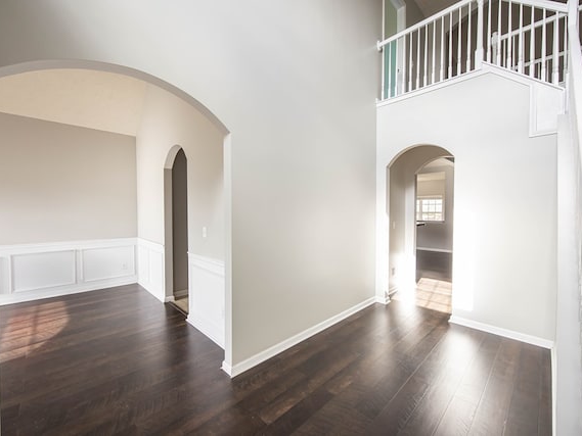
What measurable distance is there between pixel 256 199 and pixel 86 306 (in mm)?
3268

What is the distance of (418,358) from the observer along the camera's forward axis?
2490 mm

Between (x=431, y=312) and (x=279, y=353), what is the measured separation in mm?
2157

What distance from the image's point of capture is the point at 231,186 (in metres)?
2.20

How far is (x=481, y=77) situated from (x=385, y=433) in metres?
3.56

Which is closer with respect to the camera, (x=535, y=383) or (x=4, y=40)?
(x=4, y=40)

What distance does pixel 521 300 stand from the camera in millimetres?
2833

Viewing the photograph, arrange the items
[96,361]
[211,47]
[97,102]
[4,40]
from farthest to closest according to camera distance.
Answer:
1. [97,102]
2. [96,361]
3. [211,47]
4. [4,40]

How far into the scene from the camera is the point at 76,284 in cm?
444

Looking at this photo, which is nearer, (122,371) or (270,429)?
(270,429)

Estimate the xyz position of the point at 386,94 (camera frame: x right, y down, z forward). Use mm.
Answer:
(1512, -1967, 4302)

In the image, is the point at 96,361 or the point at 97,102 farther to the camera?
the point at 97,102

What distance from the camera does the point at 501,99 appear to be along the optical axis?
2.88 meters

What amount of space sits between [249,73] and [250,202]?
1113mm

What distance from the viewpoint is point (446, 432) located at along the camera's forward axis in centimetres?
168

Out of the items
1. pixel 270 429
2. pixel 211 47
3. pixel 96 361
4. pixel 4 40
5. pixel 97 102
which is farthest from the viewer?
pixel 97 102

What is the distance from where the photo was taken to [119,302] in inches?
156

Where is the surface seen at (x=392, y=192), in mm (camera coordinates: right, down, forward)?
(1629, -411, 4352)

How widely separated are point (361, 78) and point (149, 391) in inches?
161

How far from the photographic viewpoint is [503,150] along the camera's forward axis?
2872mm

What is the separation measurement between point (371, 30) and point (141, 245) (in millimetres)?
5024

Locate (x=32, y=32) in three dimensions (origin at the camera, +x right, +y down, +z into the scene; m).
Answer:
(-1.30, -0.93, 1.36)

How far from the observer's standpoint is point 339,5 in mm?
3228
